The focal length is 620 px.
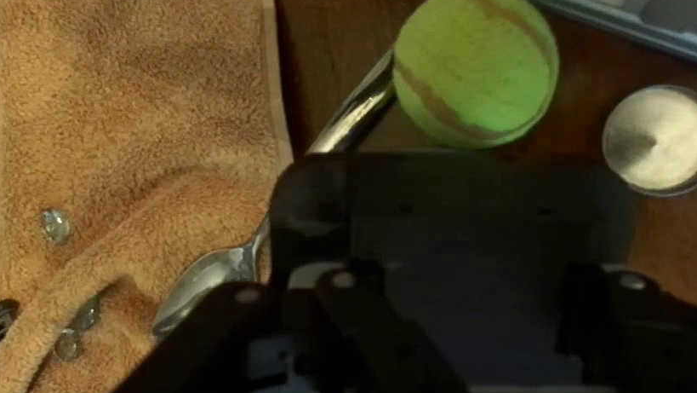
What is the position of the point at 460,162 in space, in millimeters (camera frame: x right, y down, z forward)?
(29, -9, 163)

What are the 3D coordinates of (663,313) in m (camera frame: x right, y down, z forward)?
(0.056, 0.021, 0.113)

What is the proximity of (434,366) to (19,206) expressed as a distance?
33.0 cm

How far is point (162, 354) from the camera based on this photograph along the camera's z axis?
3.95 inches

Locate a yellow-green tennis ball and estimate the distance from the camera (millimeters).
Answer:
[477,67], 200 millimeters

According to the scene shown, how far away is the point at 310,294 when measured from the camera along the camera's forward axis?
0.128m

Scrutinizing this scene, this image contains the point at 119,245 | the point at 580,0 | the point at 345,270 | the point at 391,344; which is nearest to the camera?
the point at 391,344

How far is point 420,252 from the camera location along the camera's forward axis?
143 mm

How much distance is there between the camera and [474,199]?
14.9cm

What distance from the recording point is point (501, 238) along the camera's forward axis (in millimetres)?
142

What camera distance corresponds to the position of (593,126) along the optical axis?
267mm

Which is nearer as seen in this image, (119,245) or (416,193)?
(416,193)

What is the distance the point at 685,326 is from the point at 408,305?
0.057m

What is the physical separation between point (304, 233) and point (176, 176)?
0.178 metres

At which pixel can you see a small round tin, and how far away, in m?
(665, 141), 0.256 m

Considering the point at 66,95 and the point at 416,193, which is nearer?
the point at 416,193

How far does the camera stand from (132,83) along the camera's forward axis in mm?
328

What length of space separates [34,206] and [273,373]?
28.6 centimetres

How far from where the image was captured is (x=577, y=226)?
0.473 ft
